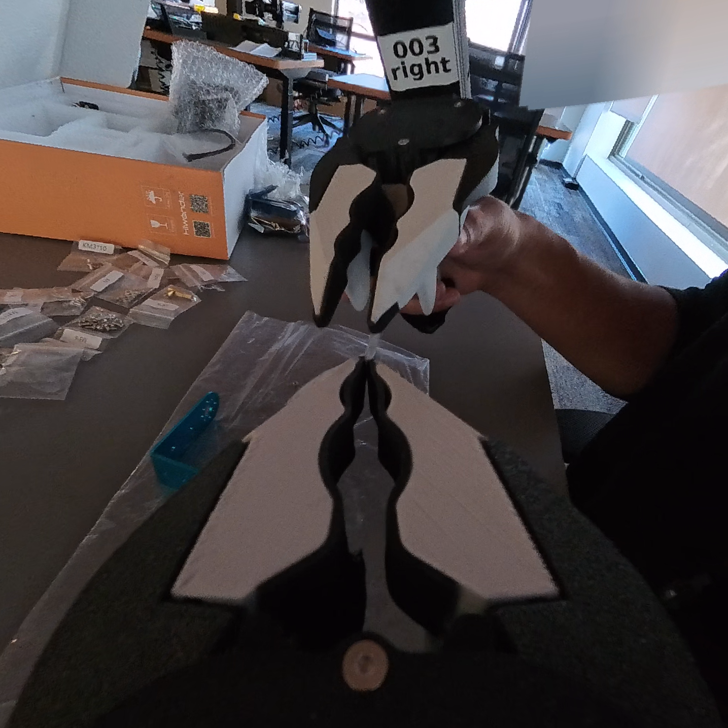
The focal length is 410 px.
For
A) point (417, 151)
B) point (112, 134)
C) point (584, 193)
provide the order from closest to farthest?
point (417, 151)
point (112, 134)
point (584, 193)

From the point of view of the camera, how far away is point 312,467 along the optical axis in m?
0.09

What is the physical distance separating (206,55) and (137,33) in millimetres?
97

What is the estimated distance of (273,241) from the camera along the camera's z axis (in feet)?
1.69

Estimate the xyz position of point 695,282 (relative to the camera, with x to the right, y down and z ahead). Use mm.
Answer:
(1841, -432, 2281)

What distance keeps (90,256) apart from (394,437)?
0.43 m

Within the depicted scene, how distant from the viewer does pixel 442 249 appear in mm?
181

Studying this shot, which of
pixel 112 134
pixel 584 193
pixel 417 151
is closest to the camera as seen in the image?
pixel 417 151

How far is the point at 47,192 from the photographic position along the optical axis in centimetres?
40.5

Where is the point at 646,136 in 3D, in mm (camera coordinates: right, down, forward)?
(2389, -1885, 3595)

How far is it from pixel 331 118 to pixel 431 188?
517.6cm

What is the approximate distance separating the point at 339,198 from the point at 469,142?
7.1cm

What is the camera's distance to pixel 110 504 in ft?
0.71

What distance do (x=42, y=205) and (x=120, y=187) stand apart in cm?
8.0

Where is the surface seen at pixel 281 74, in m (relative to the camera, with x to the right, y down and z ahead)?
(-0.445, -1.557, 2.404)

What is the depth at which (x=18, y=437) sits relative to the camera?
24.2cm

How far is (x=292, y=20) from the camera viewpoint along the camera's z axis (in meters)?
3.92

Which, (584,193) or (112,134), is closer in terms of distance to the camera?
(112,134)

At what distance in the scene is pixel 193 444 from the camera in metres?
0.26

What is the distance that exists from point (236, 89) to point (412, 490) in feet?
2.25

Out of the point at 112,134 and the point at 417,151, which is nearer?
the point at 417,151

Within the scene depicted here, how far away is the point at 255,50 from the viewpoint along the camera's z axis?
2.29 metres
